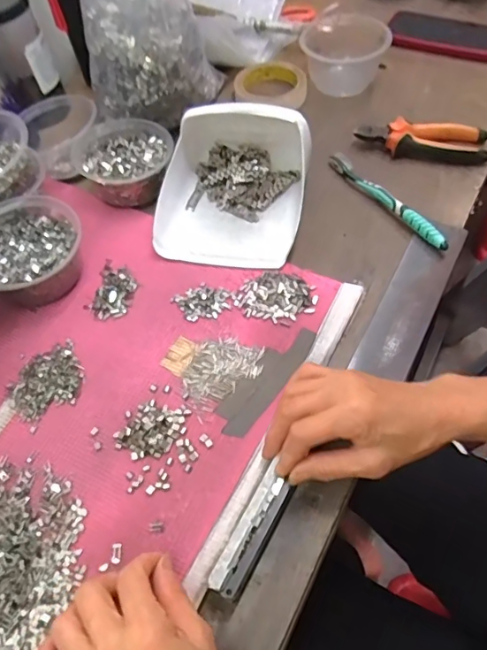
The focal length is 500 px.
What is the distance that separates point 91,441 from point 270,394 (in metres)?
0.158

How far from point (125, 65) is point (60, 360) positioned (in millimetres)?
340

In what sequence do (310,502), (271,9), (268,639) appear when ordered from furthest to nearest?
(271,9), (310,502), (268,639)

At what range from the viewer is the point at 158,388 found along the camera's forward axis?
44.5 centimetres

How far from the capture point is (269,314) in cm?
47.5

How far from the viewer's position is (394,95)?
0.669m

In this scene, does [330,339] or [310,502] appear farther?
[330,339]

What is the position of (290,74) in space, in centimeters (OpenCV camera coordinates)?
(6.5, -34.9, 69.2)

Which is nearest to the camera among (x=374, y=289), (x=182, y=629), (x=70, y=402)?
(x=182, y=629)

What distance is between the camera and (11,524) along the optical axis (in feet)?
1.261

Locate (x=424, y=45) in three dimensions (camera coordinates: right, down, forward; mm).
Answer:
(261, -402, 713)

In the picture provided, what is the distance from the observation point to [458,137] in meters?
0.601

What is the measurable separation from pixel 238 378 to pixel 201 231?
0.615 ft

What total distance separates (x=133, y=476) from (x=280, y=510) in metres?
0.123

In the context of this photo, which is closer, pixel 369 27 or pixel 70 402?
pixel 70 402

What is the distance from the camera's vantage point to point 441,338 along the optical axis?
118.5cm

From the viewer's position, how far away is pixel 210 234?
21.36 inches

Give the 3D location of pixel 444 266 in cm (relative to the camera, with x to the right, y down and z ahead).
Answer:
(20.2, -5.9, 49.9)

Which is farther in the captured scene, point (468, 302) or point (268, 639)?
point (468, 302)

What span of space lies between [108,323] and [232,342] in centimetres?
12.7

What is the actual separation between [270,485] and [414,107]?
1.816 ft

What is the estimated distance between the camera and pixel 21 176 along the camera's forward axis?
20.37 inches

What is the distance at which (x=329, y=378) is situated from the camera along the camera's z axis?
373 millimetres
